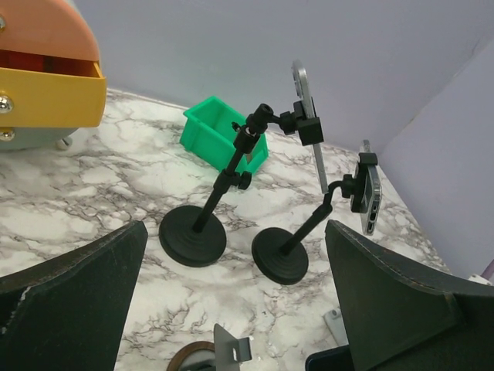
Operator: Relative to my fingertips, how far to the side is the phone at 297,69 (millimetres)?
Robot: right 54 millimetres
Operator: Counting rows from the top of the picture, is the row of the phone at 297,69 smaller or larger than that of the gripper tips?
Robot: smaller
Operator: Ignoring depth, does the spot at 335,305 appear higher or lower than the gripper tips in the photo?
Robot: lower
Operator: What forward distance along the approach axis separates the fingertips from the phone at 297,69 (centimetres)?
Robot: 19.6 centimetres
